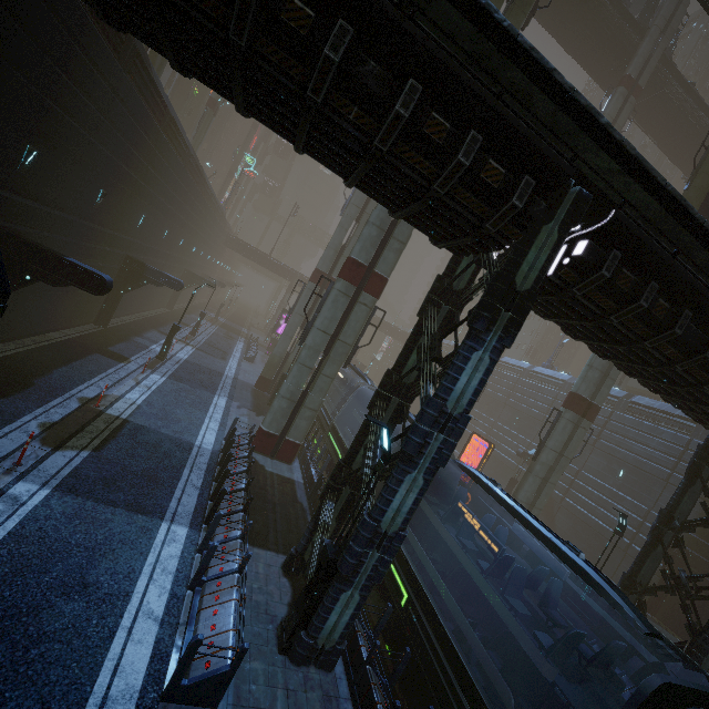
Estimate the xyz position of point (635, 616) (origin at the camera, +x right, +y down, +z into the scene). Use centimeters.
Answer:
(500, 466, 631)

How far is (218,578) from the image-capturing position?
330 inches

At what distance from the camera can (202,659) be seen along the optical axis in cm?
659

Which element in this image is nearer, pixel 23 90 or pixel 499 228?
pixel 499 228

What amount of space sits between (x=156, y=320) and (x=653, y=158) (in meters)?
86.5

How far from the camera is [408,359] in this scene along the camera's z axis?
10.0 meters

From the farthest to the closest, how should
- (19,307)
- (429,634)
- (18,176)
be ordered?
(19,307), (18,176), (429,634)

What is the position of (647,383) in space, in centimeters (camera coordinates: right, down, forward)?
(966, 97, 1169)

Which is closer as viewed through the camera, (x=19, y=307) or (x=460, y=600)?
(x=460, y=600)

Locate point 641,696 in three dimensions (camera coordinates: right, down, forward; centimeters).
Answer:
(424, 503, 522)

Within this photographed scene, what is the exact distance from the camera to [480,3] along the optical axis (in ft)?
16.6

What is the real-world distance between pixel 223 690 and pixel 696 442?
32820mm

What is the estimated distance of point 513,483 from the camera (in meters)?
31.3

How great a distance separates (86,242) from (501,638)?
22.8 meters

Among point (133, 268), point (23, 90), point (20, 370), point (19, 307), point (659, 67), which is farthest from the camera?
point (659, 67)

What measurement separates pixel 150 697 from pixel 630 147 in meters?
12.4

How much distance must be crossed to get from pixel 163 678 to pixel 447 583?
786cm

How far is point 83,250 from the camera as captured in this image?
17125 mm

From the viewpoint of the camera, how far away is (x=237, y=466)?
1355 centimetres

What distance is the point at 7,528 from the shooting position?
754cm

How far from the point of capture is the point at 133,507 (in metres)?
9.84

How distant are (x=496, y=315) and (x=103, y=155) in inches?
678
